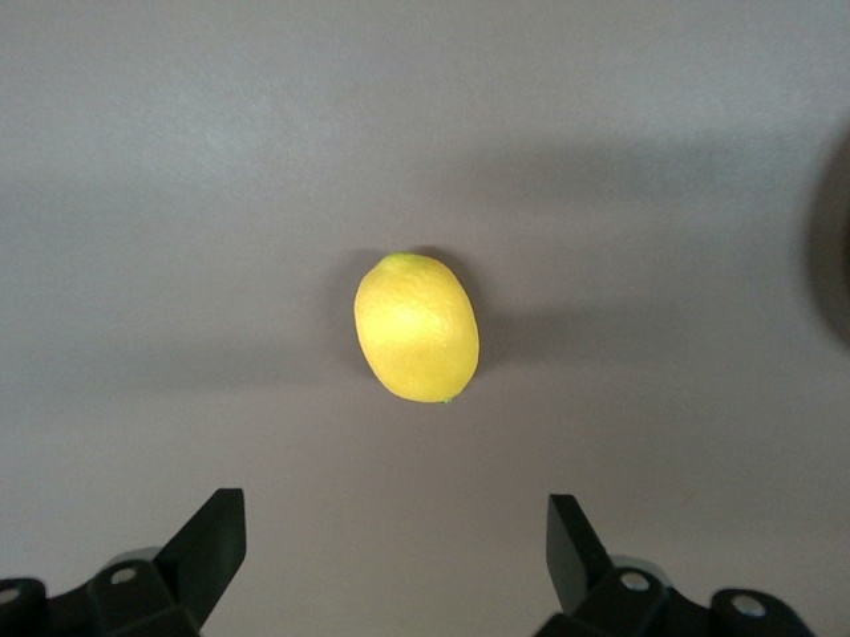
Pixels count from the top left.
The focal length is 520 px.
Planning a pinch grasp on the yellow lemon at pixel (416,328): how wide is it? 0.062 m, roughly.
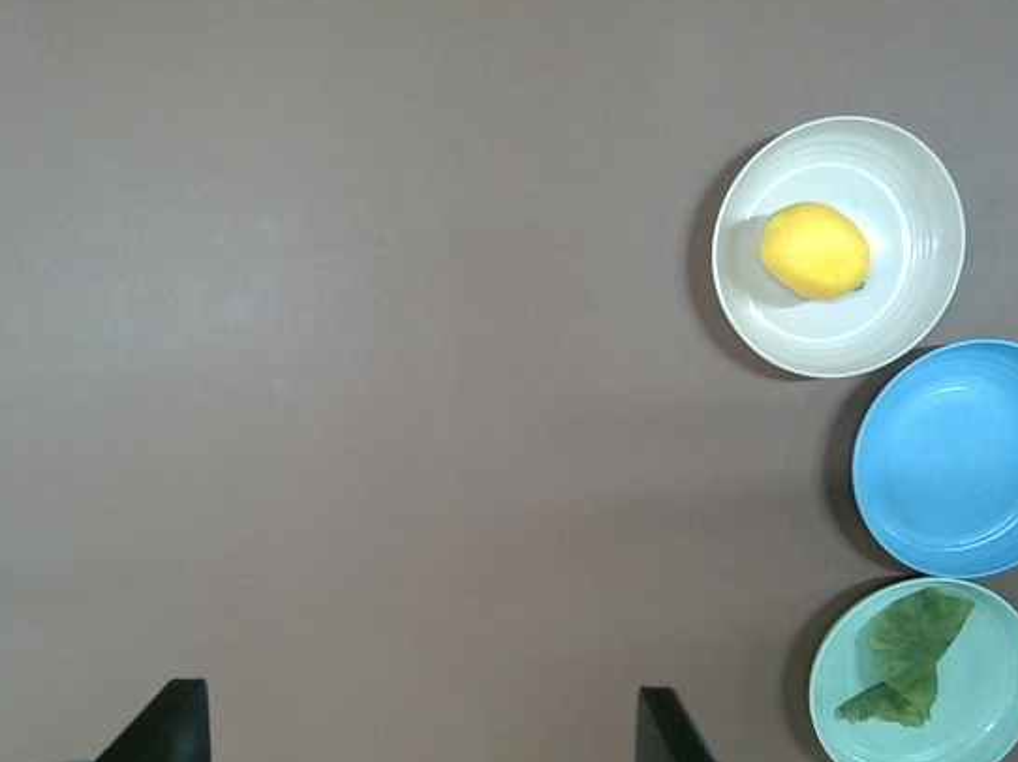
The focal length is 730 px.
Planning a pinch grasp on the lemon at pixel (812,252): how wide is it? 0.081 m, roughly.
